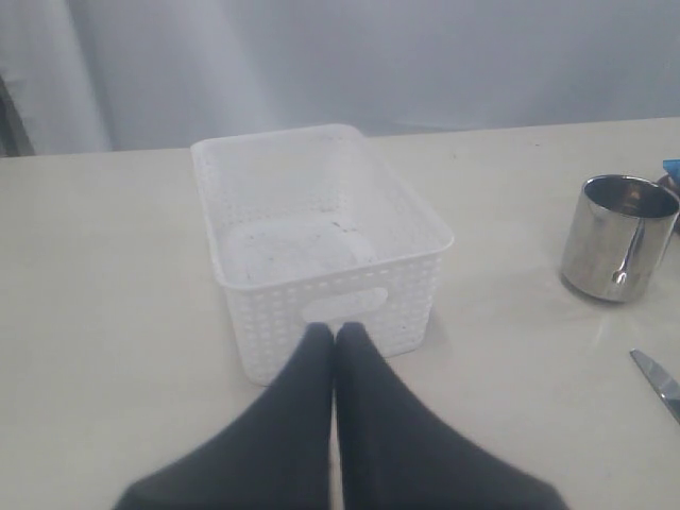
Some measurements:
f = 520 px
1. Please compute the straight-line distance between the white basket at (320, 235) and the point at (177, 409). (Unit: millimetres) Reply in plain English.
The distance separating the white basket at (320, 235) and the point at (177, 409) is roughly 209 millimetres.
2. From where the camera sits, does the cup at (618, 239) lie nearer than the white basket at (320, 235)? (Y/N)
Y
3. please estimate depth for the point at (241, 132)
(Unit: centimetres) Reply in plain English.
In this image, the depth of the point at (241, 132) is roughly 84.1 centimetres.
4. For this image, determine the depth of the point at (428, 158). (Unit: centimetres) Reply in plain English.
The distance from the camera to the point at (428, 158) is 63.5 centimetres.
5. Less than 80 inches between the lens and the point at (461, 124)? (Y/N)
Y
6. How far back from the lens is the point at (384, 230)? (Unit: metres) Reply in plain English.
From the viewpoint of this photo, the point at (384, 230) is 0.429 metres away.
